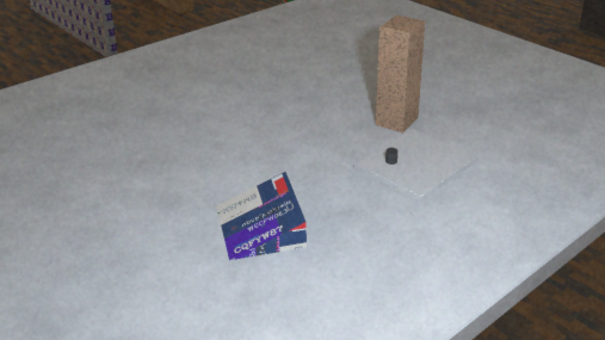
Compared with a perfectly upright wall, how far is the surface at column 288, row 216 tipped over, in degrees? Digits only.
68
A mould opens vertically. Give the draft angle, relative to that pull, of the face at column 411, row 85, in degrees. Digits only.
0
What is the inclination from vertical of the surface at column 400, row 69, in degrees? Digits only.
1
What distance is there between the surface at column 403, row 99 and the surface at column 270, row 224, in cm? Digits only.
28.5
